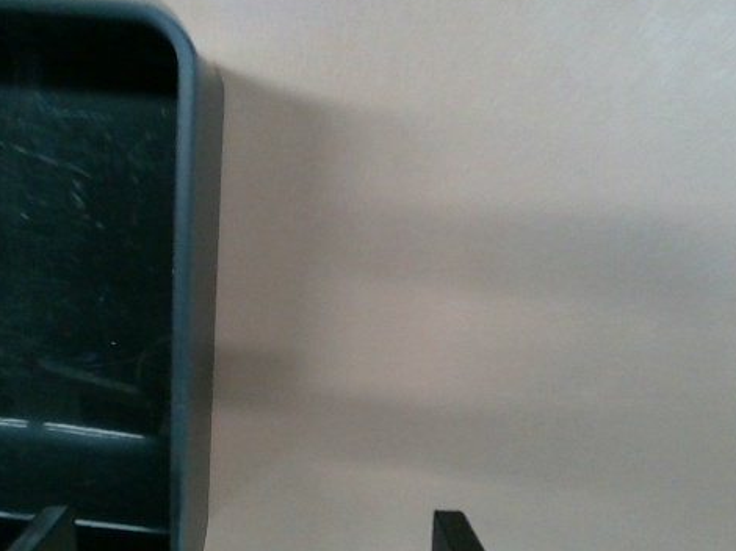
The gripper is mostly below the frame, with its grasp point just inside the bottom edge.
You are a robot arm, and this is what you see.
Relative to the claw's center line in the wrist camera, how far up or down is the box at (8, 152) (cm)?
11.1 centimeters up
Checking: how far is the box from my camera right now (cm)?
approx. 24.0 centimeters
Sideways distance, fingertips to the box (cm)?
10.5 centimeters to the left
